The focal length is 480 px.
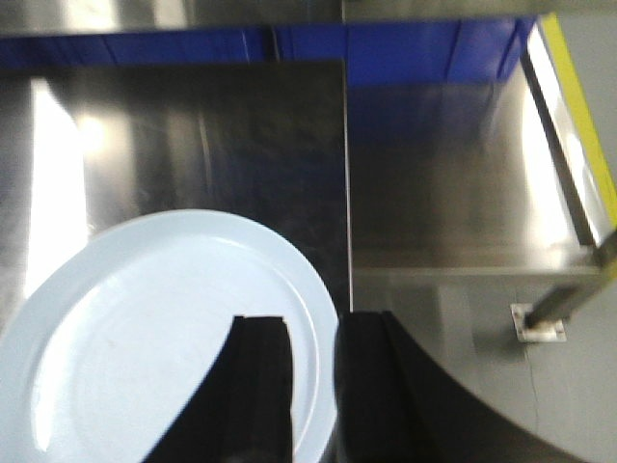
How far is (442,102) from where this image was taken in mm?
941

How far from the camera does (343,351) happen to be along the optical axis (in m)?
0.097

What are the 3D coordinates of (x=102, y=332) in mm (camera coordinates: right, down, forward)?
(-119, 68, 278)

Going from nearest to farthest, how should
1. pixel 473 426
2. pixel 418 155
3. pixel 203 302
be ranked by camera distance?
pixel 473 426
pixel 203 302
pixel 418 155

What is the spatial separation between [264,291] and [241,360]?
19.3 cm

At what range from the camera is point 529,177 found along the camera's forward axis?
2.704 ft

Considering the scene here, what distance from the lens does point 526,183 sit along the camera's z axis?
0.819m

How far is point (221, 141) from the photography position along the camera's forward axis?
0.357 metres

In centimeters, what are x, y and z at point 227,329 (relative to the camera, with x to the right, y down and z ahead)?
(-4.7, 6.6, 27.5)

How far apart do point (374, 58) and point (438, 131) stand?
0.602 ft

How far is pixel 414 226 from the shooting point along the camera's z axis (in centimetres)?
79.0

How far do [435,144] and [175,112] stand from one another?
2.010 ft

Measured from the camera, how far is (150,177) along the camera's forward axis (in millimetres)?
342

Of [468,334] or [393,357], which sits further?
[468,334]

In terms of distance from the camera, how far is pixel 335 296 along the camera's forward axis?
28.5cm

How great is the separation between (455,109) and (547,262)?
0.346 meters

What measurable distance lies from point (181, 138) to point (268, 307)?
6.13 inches

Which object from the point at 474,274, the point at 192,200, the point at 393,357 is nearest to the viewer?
the point at 393,357

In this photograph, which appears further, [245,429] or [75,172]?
[75,172]

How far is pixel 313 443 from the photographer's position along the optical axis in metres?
0.238

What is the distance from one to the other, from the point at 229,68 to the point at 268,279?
8.00 inches

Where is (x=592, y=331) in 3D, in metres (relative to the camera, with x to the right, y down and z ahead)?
(0.543, 0.224, 0.928)
